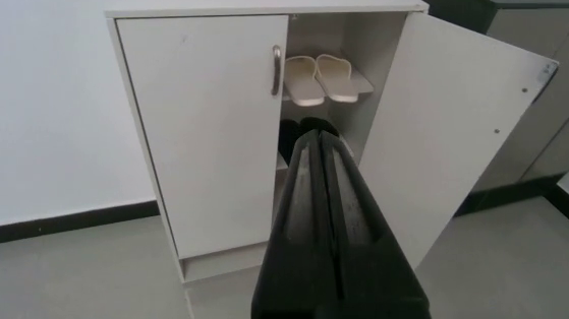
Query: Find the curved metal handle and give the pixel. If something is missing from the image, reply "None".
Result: 276,69
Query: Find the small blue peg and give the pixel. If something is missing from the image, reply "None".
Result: None
